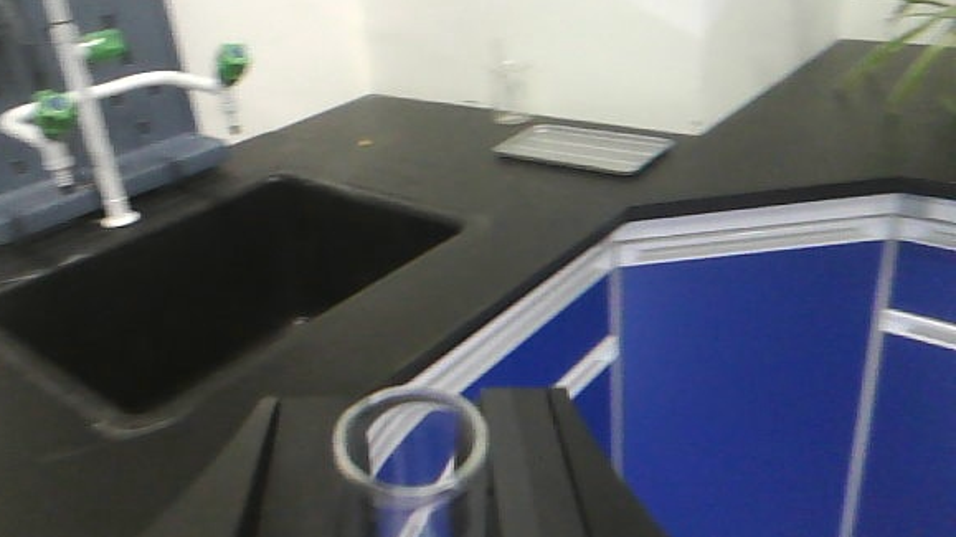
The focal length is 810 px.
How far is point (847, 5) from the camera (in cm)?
169.2
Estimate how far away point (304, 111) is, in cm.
159.5
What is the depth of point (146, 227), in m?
1.164
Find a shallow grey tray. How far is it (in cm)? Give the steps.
Position in the image: (598, 151)
Edges: (507, 139), (654, 157)
Size in pixels = sqrt((654 - 507)^2 + (157 - 139)^2) = 148 px
Physical size: about 24.2 cm
Distance = focal length * physical size / size in pixels = 810 * 24.2 / 148 = 132.4 cm
